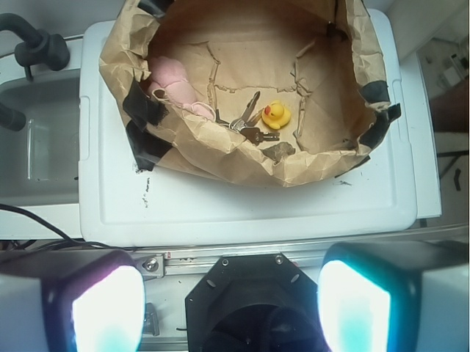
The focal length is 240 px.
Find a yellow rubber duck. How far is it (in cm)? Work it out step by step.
Pixel: (276, 115)
Opposite edges: (266, 106), (285, 125)
Size in the image = √((285 - 266)² + (125 - 106)²) = 27 px
Real size ≈ 3.2 cm
Distance from the camera = focal length · real size / size in the image = 240 · 3.2 / 27 = 28.4 cm
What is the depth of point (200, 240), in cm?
28.4
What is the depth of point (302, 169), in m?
0.186
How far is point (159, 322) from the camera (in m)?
0.278
